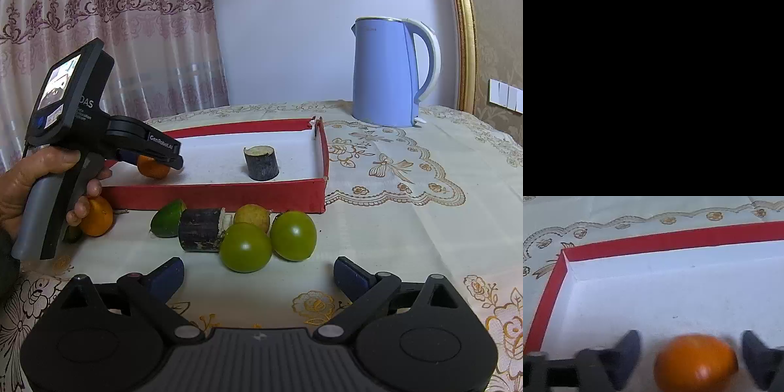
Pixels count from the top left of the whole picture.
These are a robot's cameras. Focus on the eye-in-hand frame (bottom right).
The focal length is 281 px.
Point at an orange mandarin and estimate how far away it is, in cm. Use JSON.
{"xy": [696, 368], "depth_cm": 12.5}
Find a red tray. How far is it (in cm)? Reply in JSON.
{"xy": [719, 233], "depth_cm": 23.1}
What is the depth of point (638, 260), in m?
0.232
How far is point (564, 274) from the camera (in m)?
0.216
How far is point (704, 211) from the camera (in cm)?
32.8
